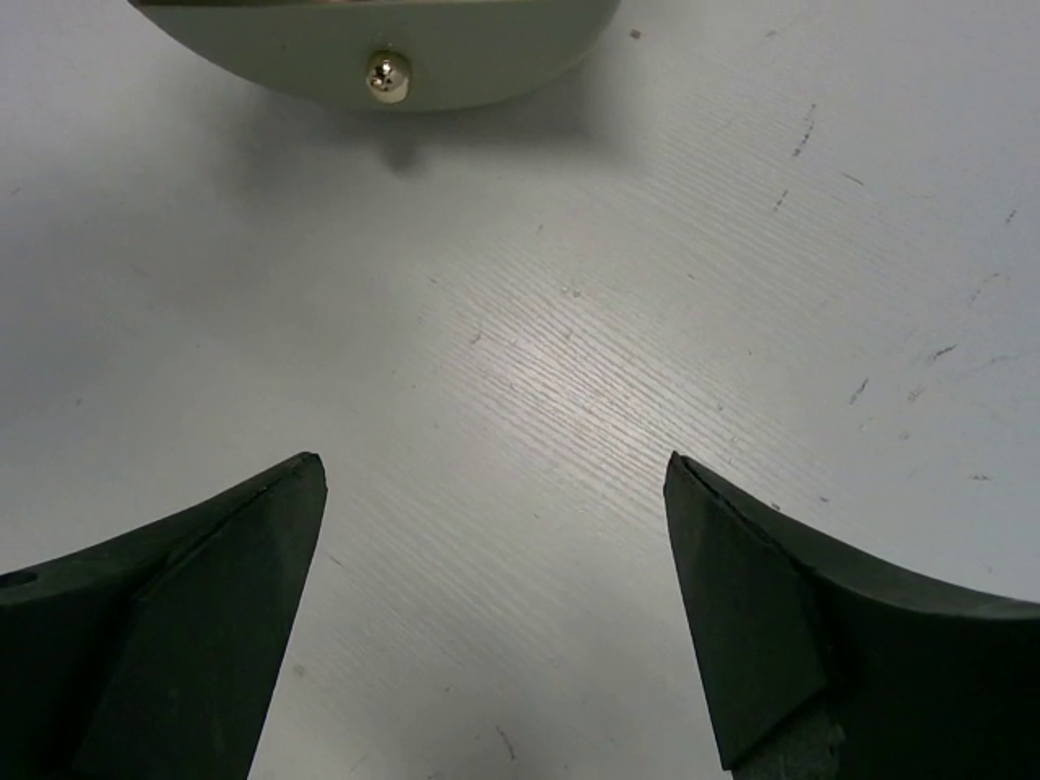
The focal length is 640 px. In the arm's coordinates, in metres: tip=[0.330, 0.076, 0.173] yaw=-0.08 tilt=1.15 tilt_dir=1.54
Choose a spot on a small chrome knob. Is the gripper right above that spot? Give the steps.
Small chrome knob: at (387, 77)
Spot straight below the gripper: (539, 522)
Gap right in the image ≈ -0.067 m
Gap up in the image ≈ 0.199 m
Image right, in the arm's axes = (cos(yaw), sin(yaw)) = (cos(-0.08), sin(-0.08)) = (0.997, -0.080)
Image up, in the arm's axes = (-sin(yaw), cos(yaw)) = (0.080, 0.997)
Move = gap right · image right + gap up · image up = -0.067 · (0.997, -0.080) + 0.199 · (0.080, 0.997) = (-0.051, 0.204) m
New position = tip + move = (0.330, 0.076) + (-0.051, 0.204) = (0.279, 0.280) m
Length of the move = √((-0.051)² + 0.204²) = 0.210 m
Lined up (within 0.02 m)? 0.210 ≥ 0.02, so no
